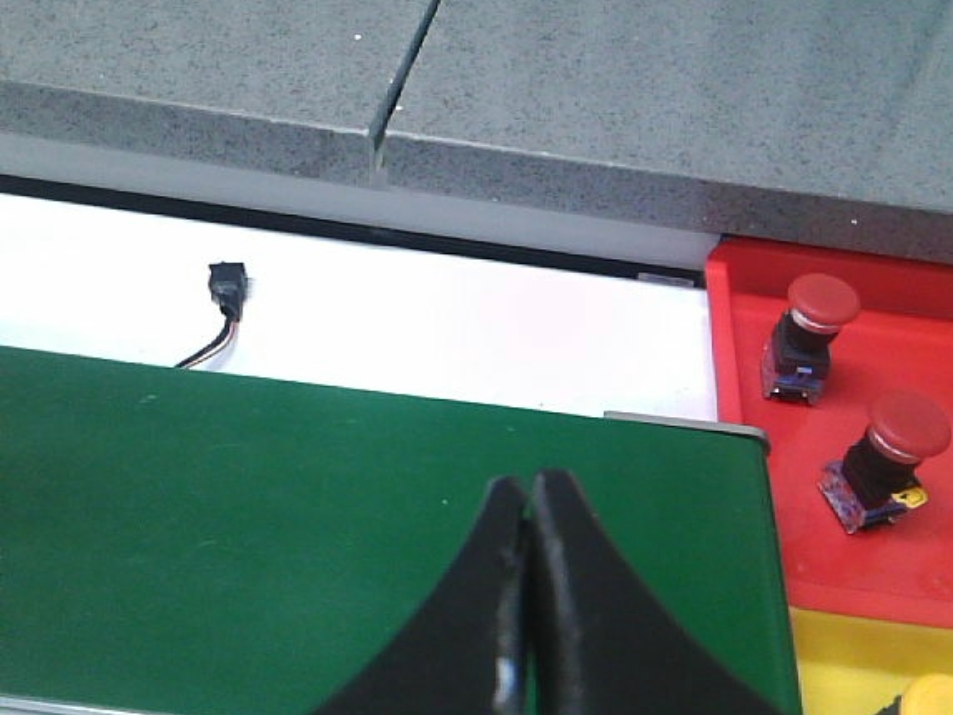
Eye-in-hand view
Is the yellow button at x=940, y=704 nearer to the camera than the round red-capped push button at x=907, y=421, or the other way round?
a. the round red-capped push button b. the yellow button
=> b.
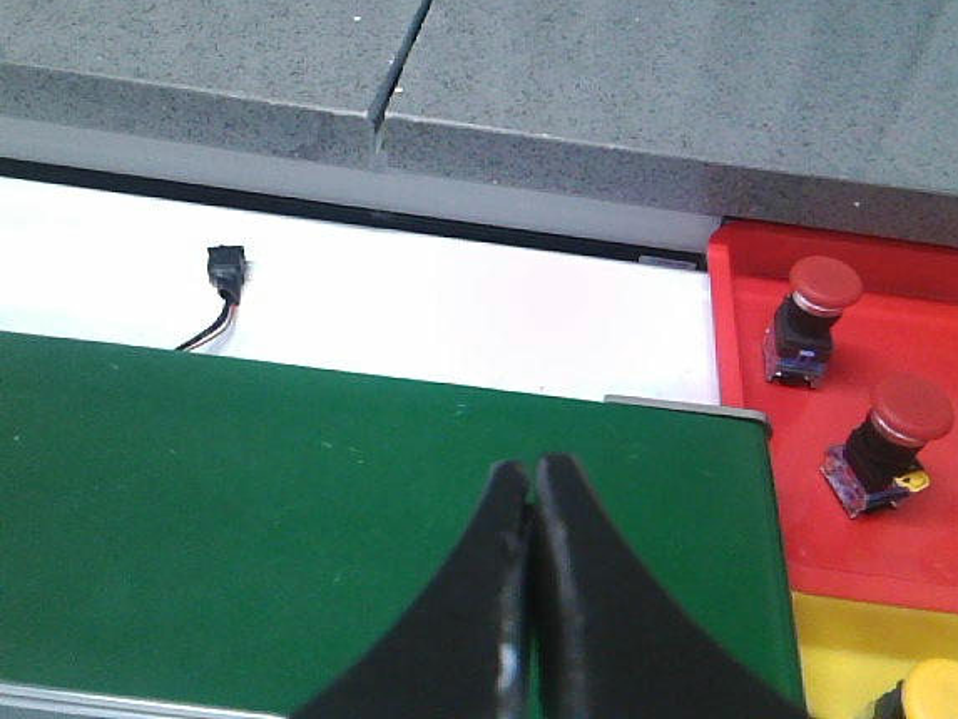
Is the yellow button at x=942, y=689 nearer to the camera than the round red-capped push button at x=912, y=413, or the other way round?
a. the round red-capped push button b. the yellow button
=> b.
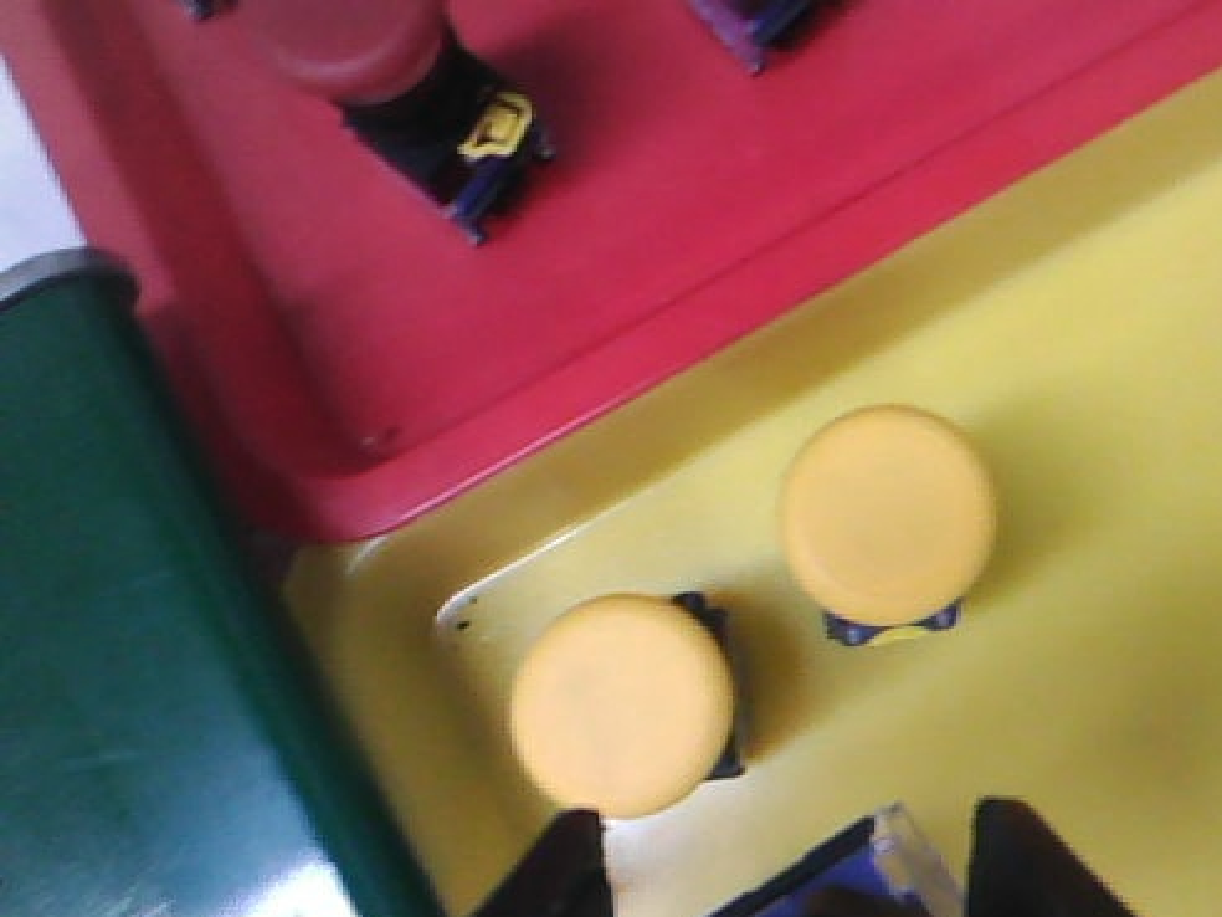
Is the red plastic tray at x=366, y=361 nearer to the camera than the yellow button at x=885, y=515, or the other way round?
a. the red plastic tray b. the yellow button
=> b.
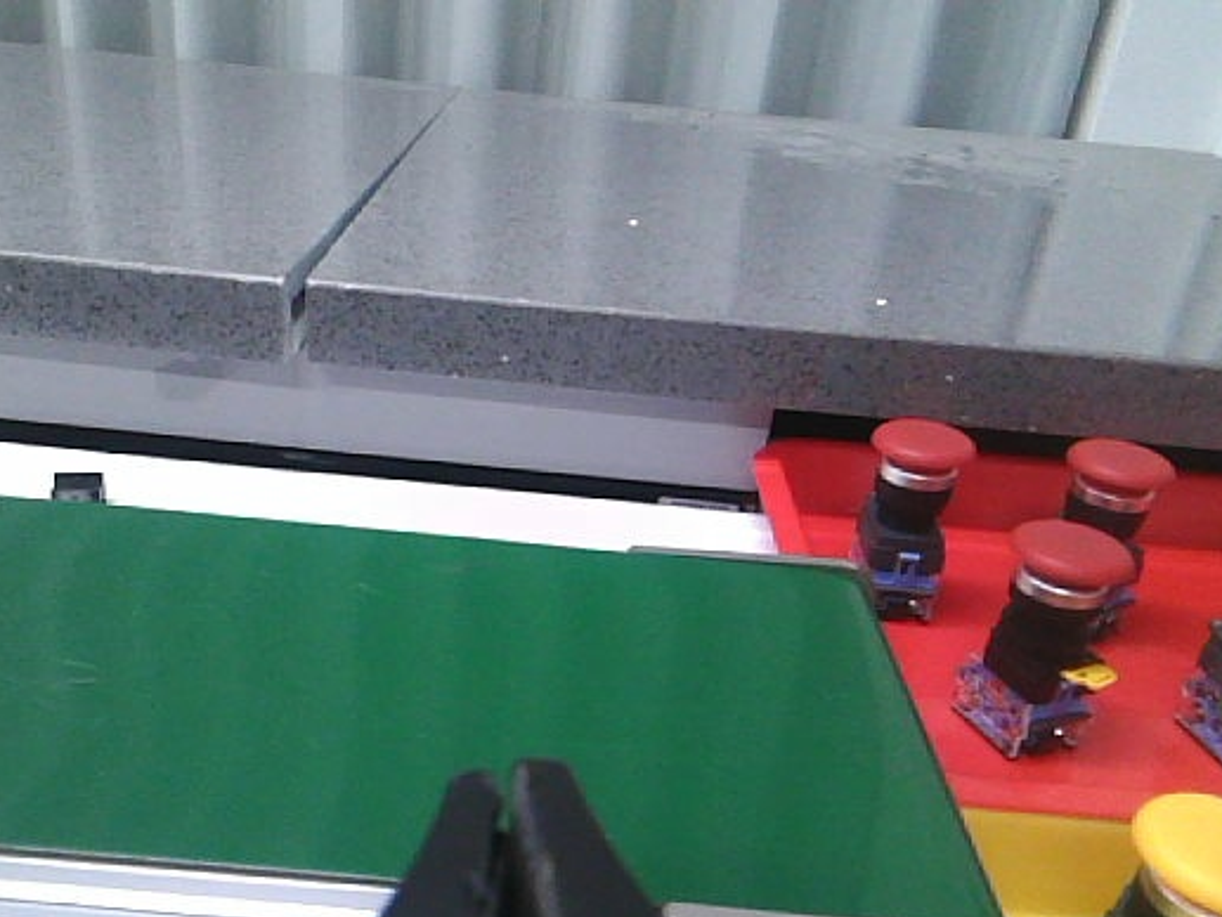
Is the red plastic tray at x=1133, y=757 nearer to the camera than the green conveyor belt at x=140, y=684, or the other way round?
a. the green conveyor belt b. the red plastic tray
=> a.
